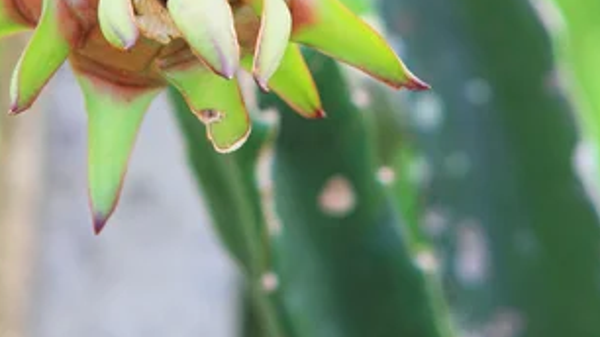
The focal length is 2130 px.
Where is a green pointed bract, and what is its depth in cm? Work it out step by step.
Location: (110, 140)
Opposite edges: (99, 232), (116, 85)
Apparent span = √((116 − 99)² + (232 − 85)²) = 148 px
Real span ≈ 3.0 cm
Distance from the camera = focal length × real span ÷ apparent span = 2130 × 3.0 ÷ 148 = 43.2 cm
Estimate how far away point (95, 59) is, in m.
0.428
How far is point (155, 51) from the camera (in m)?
0.422
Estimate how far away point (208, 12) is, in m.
0.393
